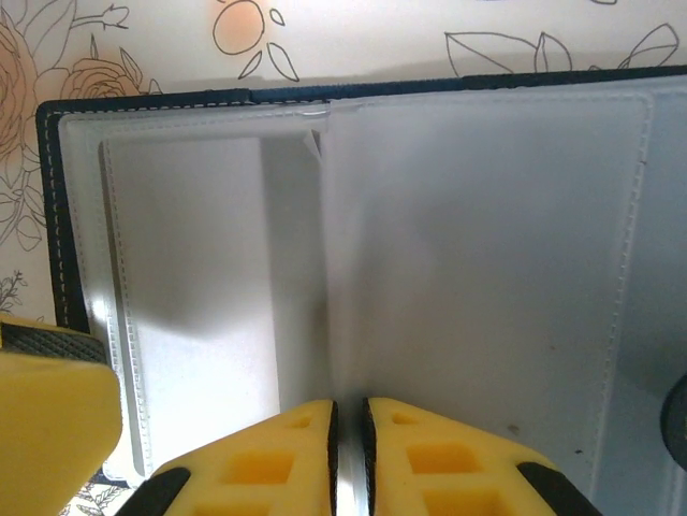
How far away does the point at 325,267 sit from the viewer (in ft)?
0.279

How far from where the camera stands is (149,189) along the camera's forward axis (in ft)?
0.301

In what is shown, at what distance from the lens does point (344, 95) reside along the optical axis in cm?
8.2

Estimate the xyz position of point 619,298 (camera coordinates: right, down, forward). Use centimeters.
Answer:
(5.0, 0.7, 7.7)

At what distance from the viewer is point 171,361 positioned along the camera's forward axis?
0.321ft

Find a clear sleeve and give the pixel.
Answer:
[483,270]

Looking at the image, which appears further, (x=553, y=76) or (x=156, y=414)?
(x=156, y=414)

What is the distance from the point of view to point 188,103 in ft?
0.293

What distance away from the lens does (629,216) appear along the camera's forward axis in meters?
0.074

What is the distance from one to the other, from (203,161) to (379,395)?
0.202ft

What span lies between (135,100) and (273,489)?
85 millimetres

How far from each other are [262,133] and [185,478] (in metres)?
0.062

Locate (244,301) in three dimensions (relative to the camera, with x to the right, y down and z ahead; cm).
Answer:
(-2.2, 0.9, 9.0)

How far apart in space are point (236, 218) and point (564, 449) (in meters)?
0.082

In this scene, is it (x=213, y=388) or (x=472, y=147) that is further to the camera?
(x=213, y=388)

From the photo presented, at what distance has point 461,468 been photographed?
0.070 meters

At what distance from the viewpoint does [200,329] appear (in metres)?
0.094
